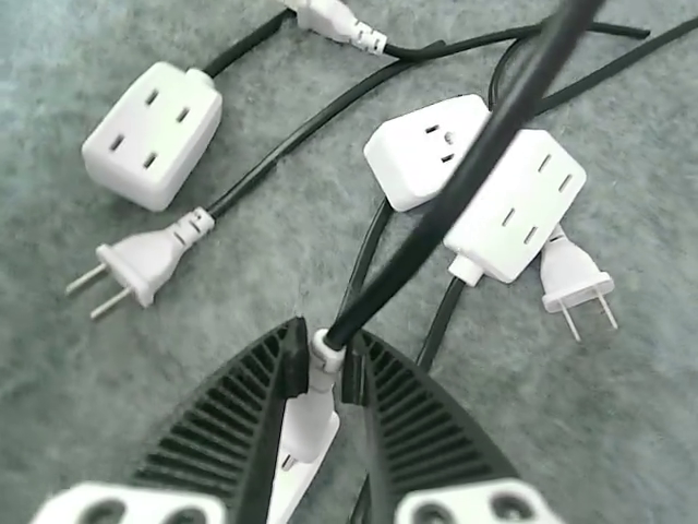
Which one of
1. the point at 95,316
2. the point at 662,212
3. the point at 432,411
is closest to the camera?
the point at 432,411

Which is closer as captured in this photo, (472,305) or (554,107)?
(472,305)

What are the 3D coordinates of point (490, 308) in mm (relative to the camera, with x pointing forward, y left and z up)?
(182, -48, -17)

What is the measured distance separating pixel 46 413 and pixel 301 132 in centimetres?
13.1

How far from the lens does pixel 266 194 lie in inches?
7.31

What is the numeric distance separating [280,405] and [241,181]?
0.101 metres

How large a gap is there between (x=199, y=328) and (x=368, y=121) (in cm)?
10.3

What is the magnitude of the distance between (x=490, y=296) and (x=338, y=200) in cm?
6.8

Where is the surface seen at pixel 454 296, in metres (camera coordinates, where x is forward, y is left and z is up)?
(0.179, -0.034, -0.012)

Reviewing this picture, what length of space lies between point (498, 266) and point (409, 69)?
9.4 cm

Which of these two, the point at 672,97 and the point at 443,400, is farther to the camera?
the point at 672,97

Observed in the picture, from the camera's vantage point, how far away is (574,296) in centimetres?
18.5

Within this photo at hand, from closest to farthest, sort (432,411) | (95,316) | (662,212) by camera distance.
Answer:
(432,411), (95,316), (662,212)

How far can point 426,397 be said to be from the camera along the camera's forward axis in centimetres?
10.4

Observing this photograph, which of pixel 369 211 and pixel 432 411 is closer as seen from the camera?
pixel 432 411

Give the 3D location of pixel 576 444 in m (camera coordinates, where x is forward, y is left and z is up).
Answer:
(0.172, -0.076, -0.063)

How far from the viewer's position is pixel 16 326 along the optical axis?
0.165m

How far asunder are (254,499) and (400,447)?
0.027 metres

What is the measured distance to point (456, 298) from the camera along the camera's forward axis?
0.587 ft

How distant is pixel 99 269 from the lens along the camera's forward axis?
0.171 m

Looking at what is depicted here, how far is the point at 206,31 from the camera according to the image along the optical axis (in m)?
0.203

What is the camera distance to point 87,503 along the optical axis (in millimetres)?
71

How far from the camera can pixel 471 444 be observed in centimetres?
8.9
